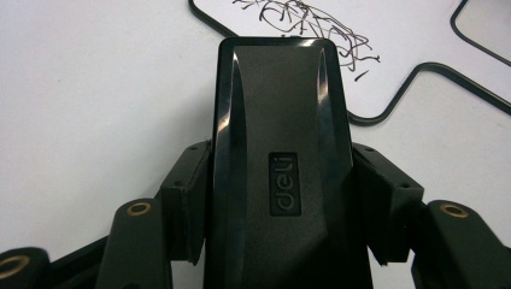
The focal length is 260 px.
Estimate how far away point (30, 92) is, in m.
0.15
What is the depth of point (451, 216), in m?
0.06
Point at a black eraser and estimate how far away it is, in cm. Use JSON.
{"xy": [280, 163], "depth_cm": 8.1}
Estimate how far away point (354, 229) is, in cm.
7.6
